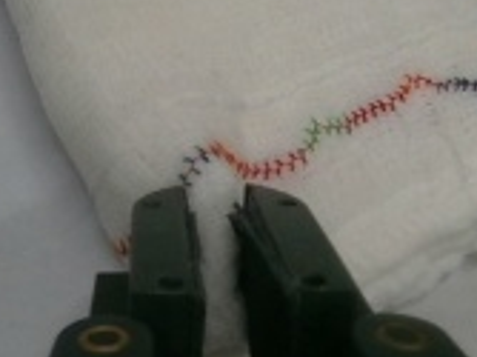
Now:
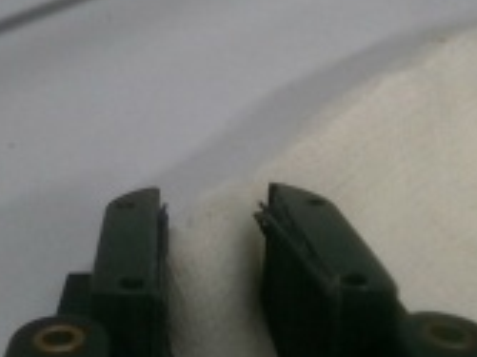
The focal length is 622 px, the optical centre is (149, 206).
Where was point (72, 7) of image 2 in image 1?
out of view
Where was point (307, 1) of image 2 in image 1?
out of view
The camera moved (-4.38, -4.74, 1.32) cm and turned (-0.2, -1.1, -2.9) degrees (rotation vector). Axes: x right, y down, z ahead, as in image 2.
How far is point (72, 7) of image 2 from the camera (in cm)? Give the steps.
In image 1: out of view, so can't triangulate
Depth ≈ 13.6 cm
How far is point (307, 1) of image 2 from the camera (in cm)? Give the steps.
In image 1: out of view, so can't triangulate
Depth ≈ 15.2 cm
